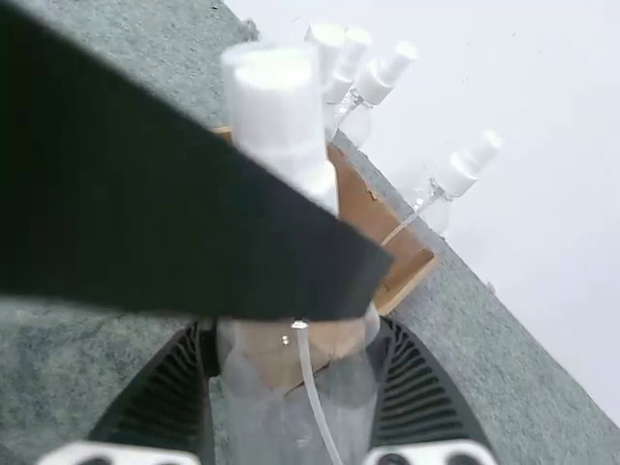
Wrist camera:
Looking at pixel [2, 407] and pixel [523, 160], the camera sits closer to pixel [2, 407].
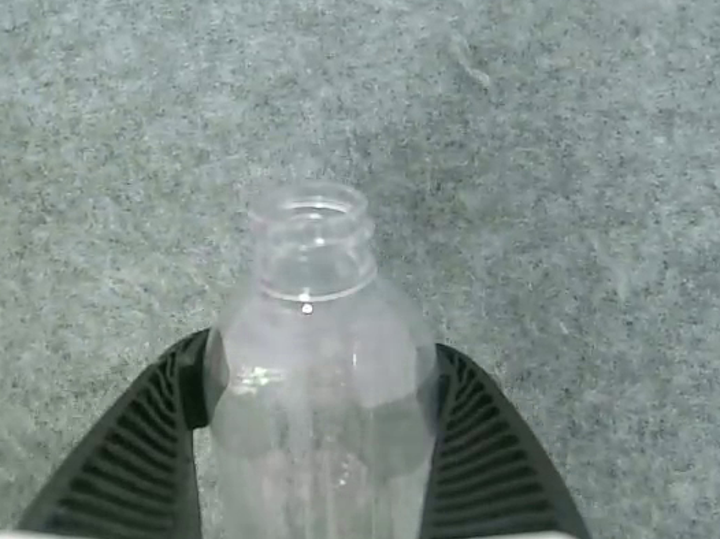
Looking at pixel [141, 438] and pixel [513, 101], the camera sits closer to pixel [141, 438].
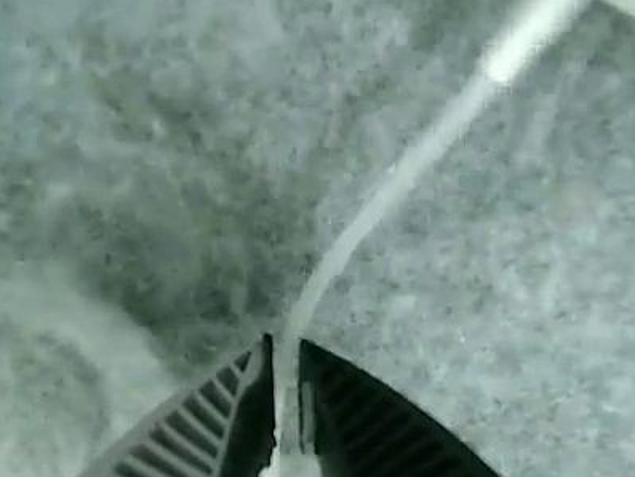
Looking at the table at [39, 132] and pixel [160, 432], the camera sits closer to pixel [160, 432].
